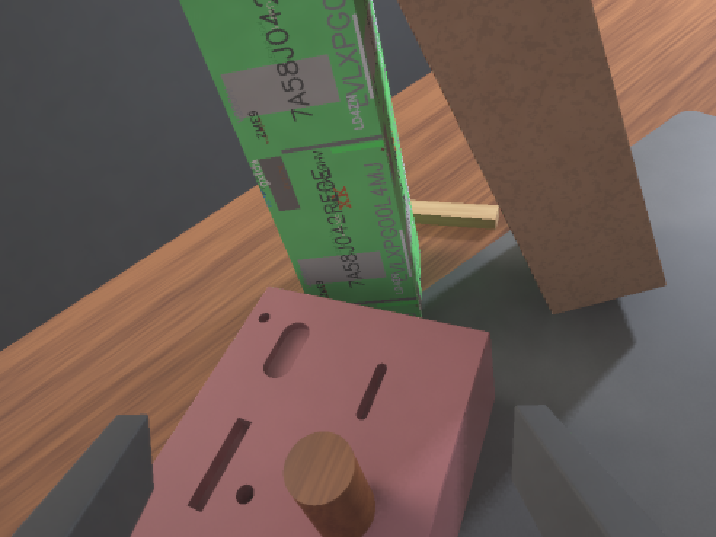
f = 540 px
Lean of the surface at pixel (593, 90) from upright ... 0 deg
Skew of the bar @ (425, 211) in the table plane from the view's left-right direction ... 19 deg
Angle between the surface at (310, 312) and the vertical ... 90 deg
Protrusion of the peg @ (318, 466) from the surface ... 3 cm
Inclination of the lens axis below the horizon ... 45 deg
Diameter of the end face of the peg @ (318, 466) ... 2 cm
